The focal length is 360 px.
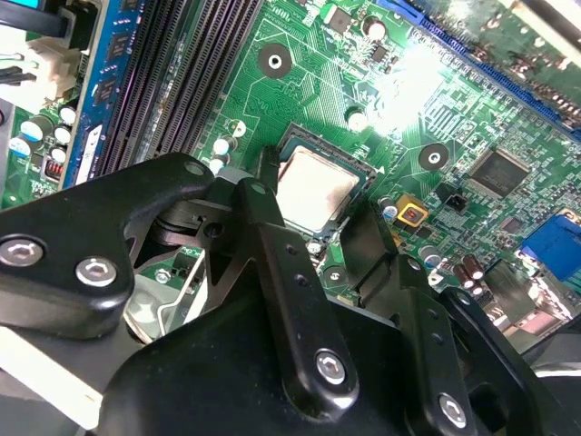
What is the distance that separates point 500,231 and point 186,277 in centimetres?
15.6

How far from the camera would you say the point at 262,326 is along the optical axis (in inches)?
2.78

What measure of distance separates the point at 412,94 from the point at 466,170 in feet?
0.139

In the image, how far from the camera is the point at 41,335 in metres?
0.060

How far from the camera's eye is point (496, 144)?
146 mm

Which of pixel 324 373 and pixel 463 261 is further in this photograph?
pixel 463 261

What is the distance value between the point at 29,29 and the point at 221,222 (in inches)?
2.83

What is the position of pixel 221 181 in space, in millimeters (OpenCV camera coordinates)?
(-22, -11, 116)

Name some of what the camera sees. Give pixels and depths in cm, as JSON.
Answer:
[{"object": "green circuit board", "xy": [412, 66], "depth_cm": 13.1}]

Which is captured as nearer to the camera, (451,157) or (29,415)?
(451,157)

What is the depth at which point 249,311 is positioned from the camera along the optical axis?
0.073m

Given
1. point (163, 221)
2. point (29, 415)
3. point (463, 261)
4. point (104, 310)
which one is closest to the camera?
point (104, 310)

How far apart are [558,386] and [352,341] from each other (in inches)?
4.36

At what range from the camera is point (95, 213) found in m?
0.075

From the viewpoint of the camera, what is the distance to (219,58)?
128 millimetres

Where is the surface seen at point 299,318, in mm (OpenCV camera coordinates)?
(2, 20, 69)

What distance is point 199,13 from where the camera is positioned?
4.72 inches

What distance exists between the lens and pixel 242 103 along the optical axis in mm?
138
